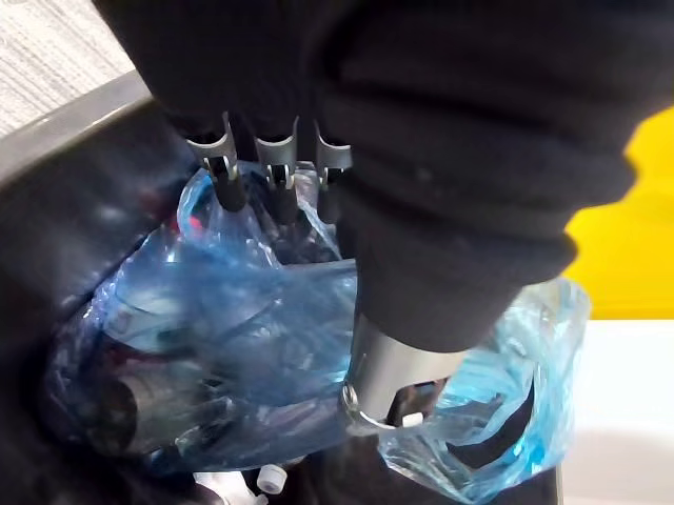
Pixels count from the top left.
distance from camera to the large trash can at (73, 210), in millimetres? ~99 millimetres
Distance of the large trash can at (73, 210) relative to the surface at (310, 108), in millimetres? ~88 millimetres
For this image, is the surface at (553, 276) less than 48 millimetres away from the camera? No
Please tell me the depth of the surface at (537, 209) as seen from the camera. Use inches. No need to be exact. ~2 inches
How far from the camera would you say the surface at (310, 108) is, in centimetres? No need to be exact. ~6 centimetres
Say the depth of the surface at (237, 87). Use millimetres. ~62 millimetres
